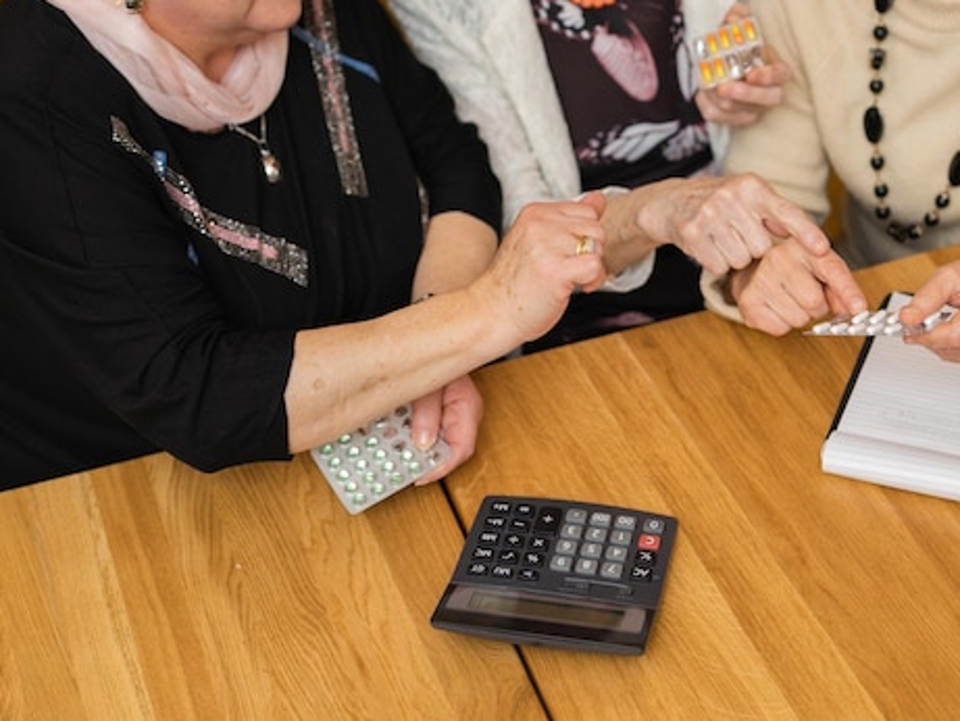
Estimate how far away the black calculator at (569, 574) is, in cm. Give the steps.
Edge pixels: (456, 562), (664, 591)
Actual size ≈ 17.2 cm
Size in the image = √((664 − 456)² + (591 − 562)²) = 210 px
Focal length ≈ 1400 px
Distance = focal length × actual size ÷ size in the image = 1400 × 17.2 ÷ 210 = 114.7 cm
